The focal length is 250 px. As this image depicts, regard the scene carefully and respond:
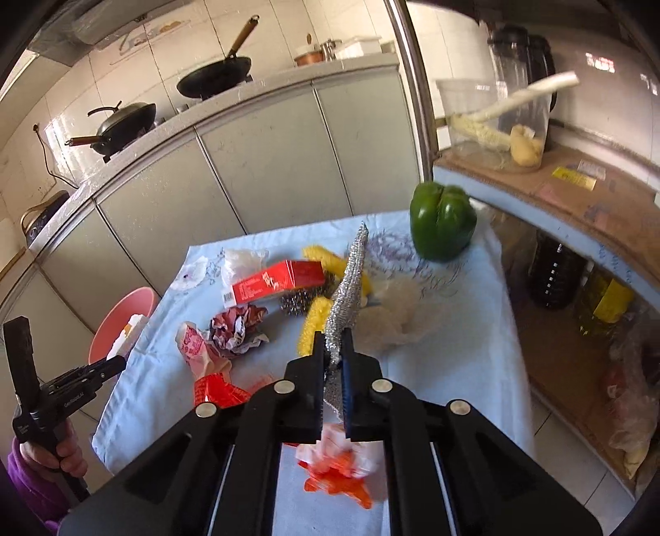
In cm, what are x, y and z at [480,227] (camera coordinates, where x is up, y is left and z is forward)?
(6.0, -20.0, 29.4)

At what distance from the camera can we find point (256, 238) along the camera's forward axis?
416 millimetres

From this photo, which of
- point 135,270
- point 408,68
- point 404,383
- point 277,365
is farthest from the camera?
point 135,270

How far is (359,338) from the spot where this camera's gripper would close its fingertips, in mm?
78

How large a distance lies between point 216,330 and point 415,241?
0.241 m

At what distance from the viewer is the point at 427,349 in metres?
0.209

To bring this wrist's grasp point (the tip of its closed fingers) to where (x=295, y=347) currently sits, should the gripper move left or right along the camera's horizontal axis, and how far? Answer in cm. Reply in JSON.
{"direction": "left", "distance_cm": 3.7}

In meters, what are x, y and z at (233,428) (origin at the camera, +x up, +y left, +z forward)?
(-0.046, 0.029, 0.060)

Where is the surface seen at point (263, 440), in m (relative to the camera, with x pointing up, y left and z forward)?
(-0.041, 0.016, 0.051)

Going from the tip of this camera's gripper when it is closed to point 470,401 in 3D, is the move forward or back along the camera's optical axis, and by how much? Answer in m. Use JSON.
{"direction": "forward", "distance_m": 0.031}

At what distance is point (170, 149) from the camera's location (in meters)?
0.564

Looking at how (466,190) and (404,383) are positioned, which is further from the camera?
(466,190)

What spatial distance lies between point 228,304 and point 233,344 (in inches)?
2.47

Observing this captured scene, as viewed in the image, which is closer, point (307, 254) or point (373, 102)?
point (307, 254)

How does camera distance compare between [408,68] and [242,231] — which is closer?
[408,68]

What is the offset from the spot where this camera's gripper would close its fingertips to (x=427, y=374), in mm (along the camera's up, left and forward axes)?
(-50, -81, 62)

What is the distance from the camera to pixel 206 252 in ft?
1.465

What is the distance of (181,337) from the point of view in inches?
10.16

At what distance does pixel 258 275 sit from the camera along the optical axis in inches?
9.38

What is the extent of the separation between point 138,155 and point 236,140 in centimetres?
30.5

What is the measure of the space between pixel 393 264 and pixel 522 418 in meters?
0.220

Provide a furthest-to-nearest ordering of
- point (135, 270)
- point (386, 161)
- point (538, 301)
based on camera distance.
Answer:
1. point (386, 161)
2. point (135, 270)
3. point (538, 301)

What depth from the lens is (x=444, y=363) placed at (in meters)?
0.193

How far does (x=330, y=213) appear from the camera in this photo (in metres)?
0.929

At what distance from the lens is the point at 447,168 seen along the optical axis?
0.392 meters

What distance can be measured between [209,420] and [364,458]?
9.8cm

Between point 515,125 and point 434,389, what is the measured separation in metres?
0.478
